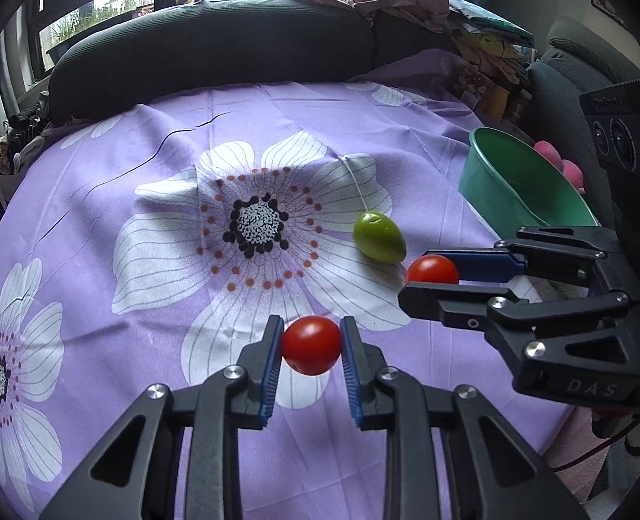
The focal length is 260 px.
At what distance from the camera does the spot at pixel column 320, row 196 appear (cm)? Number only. 20.5
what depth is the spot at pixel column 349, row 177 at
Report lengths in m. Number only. 0.212
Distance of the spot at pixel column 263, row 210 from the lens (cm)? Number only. 18.8
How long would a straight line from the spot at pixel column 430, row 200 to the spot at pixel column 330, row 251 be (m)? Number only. 0.105
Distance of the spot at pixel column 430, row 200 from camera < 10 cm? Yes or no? No
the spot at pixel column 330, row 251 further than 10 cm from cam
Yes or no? Yes
